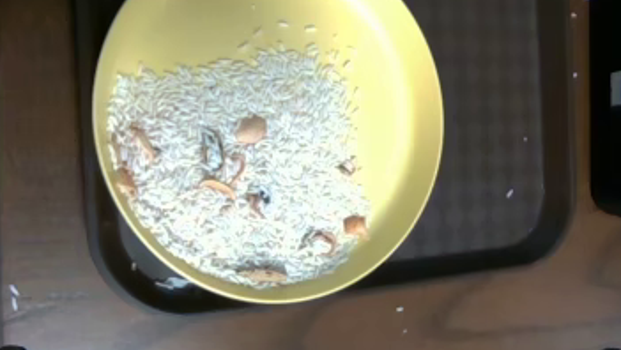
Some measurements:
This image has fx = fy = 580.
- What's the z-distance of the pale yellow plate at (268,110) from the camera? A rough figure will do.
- 0.30 meters
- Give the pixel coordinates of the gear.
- This photo doesn't show any gear.
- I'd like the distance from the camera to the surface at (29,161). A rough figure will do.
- 0.26 meters
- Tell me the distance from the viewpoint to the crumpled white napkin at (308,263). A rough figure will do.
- I don't see a crumpled white napkin.
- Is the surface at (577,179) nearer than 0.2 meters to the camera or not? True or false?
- false
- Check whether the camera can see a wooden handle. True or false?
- false
